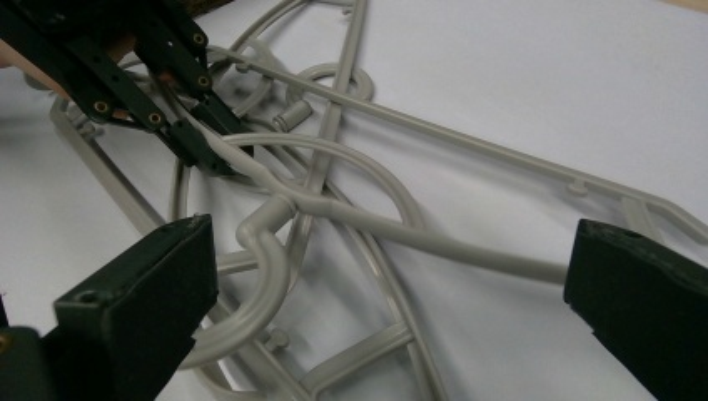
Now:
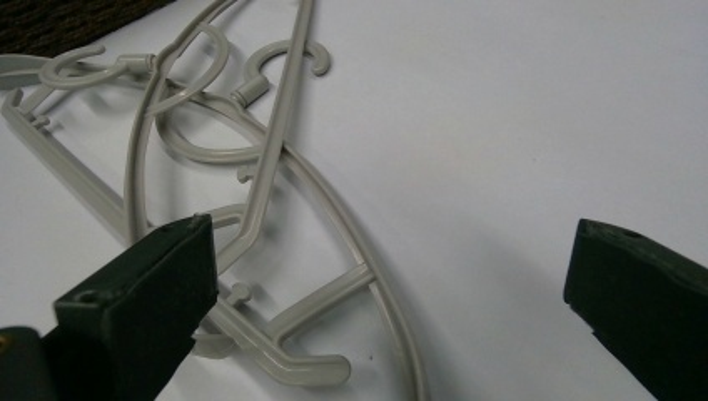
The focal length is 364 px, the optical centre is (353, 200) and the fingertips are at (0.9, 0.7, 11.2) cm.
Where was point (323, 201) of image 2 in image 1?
[364, 248]
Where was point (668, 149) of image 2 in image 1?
out of view
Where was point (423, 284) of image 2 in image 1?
[460, 349]
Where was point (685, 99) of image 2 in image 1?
out of view
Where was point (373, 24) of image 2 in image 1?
[418, 52]
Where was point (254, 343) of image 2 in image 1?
[292, 395]
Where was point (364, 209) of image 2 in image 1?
[405, 261]
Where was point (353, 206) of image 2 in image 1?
[394, 256]
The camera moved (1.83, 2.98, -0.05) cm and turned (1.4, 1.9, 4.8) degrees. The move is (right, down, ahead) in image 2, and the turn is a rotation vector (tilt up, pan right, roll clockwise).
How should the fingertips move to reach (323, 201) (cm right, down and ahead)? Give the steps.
In image 1: (364, 248)
Lens distortion: small
Corrected for the turn = (364, 248) rotated by (-1.4, -1.9, -4.8) degrees = (356, 256)
Disparity in y = 256 − 201 = 55 px
Pixels from centre = 256 − 200 = 56 px
Depth = (focal length × move down − pixels from centre × move ahead) ÷ disparity = (364 × 2.98 − 56 × (-0.05)) ÷ 55 = (1084.72 − (-2.8)) ÷ 55 = 1087.52 ÷ 55 = 19.8 cm
Right of the camera = (x − centre x) × depth ÷ focal length = (323 − 353) × 19.8 ÷ 364 = -1.6 cm
Down from the camera = (y − centre y) × depth ÷ focal length = (201 − 200) × 19.8 ÷ 364 = 0.1 cm
From the fingertips = (right, down, depth) − fingertips = (-1.6, 0.1, 19.8) − (0.9, 0.7, 11.2) = (-2.5, -0.6, 8.6) cm
Between the fingers? no
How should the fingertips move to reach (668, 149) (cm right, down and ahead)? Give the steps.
In image 1: out of view, so can't triangulate
Estimated depth ≈ 19.2 cm
Right of the camera ≈ 16.8 cm
Down from the camera ≈ -2.7 cm
From the fingertips = (right, down, depth) − fingertips = (16.8, -2.7, 19.2) − (0.9, 0.7, 11.2) = (15.9, -3.4, 8.0) cm
Between the fingers? no
